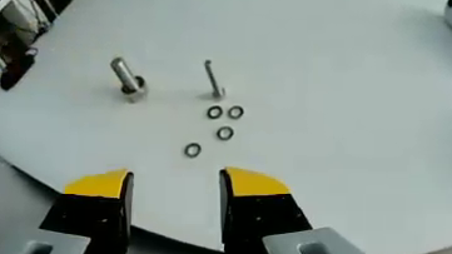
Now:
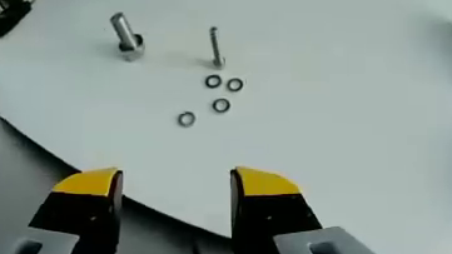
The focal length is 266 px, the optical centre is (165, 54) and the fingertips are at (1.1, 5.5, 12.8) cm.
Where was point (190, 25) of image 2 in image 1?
[187, 61]
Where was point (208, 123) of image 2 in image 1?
[214, 151]
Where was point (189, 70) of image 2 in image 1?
[190, 105]
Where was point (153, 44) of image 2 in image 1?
[154, 84]
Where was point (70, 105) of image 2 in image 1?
[80, 149]
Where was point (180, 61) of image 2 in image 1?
[181, 97]
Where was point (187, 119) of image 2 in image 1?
[193, 151]
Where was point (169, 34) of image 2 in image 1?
[168, 72]
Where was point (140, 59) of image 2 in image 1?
[143, 99]
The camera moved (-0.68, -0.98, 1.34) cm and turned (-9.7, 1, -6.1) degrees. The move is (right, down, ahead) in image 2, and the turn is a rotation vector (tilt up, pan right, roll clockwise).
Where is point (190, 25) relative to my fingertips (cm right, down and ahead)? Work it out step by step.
In image 1: (187, 61)
Lens distortion: small
With the camera's turn undone = (187, 61) rotated by (9.7, -1, 6.1) degrees = (184, 18)
Disparity in y = 18 − 25 = -7 px, too small to triangulate
Depth ≈ 36.6 cm
Right of the camera = (x − centre x) × depth / focal length = (190 − 165) × 36.6 / 266 = 3.4 cm
Down from the camera = (y − centre y) × depth / focal length = (25 − 54) × 36.6 / 266 = -4.0 cm
Offset = (right, down, depth) − fingertips = (3.4, -4.0, 36.6) − (1.1, 5.5, 12.8) = (2.3, -9.5, 23.8) cm
Between the fingers? no
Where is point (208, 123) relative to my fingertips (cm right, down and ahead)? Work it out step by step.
In image 1: (214, 151)
Lens distortion: too large to triangulate
Depth ≈ 26.5 cm
Right of the camera ≈ 4.4 cm
Down from the camera ≈ 7.1 cm
Offset = (right, down, depth) − fingertips = (4.4, 7.1, 26.5) − (1.1, 5.5, 12.8) = (3.3, 1.6, 13.7) cm
Between the fingers? no
